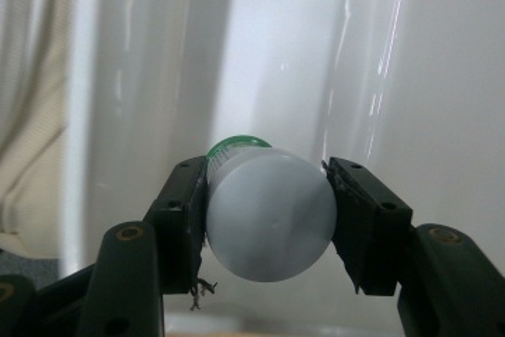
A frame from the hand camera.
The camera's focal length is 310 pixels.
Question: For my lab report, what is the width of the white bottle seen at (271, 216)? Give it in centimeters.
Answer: 3.8cm or so.

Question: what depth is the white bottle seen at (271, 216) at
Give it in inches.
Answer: Roughly 3.5in.

